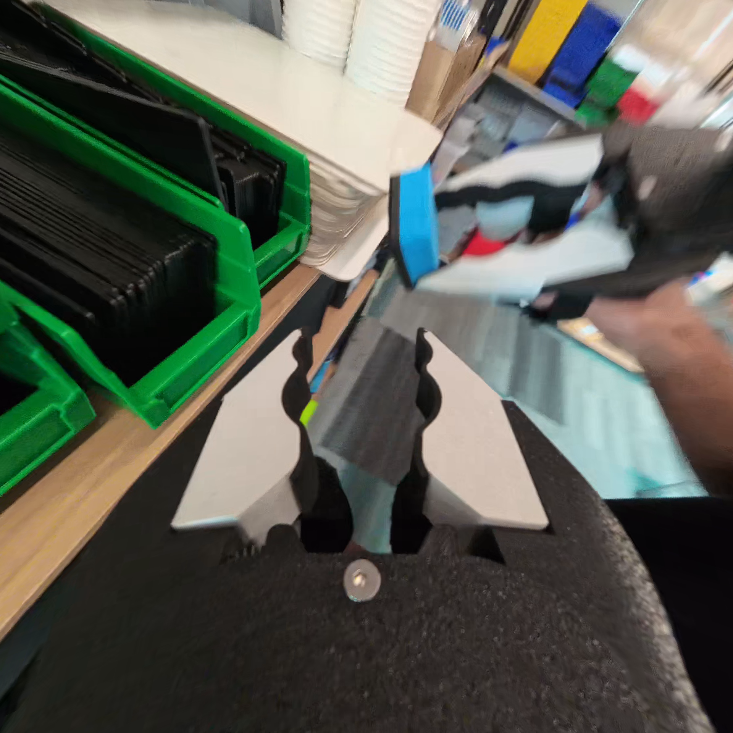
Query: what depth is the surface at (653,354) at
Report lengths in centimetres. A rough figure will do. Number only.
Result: 24
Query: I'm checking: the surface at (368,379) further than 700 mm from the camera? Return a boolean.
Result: true
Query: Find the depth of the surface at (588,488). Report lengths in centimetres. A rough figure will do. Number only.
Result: 7
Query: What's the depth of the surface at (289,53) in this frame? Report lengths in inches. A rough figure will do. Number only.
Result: 15
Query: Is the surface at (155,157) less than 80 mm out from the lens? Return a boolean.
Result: false
